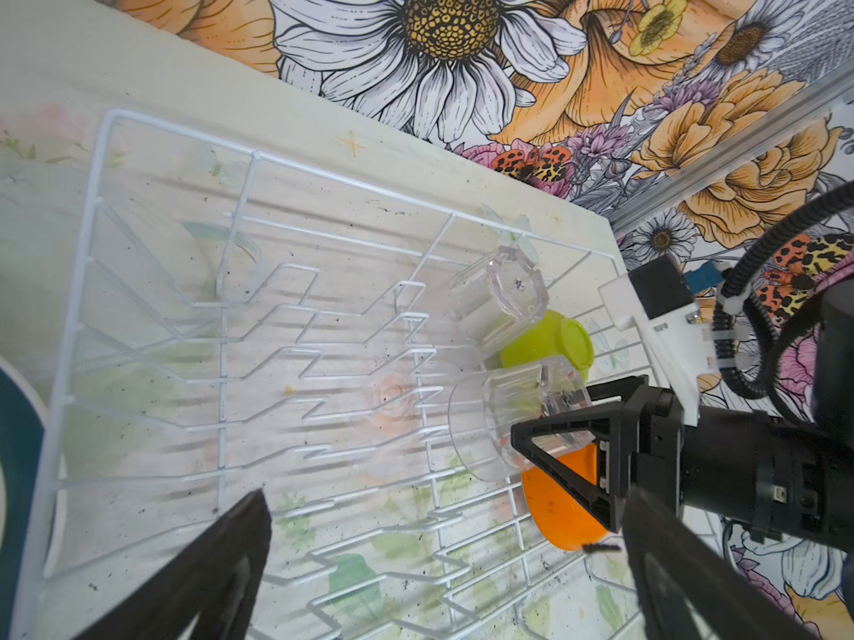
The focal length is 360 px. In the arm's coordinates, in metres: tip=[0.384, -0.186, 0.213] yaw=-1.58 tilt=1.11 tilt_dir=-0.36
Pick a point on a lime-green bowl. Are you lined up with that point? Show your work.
Lime-green bowl: pixel (553, 340)
Going straight down, the gripper lands at: (270, 528)
Gap right in the image: about 0.215 m
Gap up in the image: about 0.153 m
Image right, in the arm's axes = (cos(yaw), sin(yaw)) = (cos(-1.58), sin(-1.58)) = (-0.009, -1.000)
Image up, in the arm's axes = (-sin(yaw), cos(yaw)) = (1.000, -0.009)
Move = gap right * image right + gap up * image up = 0.215 * (-0.009, -1.000) + 0.153 * (1.000, -0.009) = (0.151, -0.216) m
New position = tip + move = (0.384, -0.186) + (0.151, -0.216) = (0.535, -0.402) m
Distance to move = sqrt(0.151^2 + (-0.216)^2) = 0.264 m
Lined up (within 0.02 m)? 0.264 >= 0.02, so no
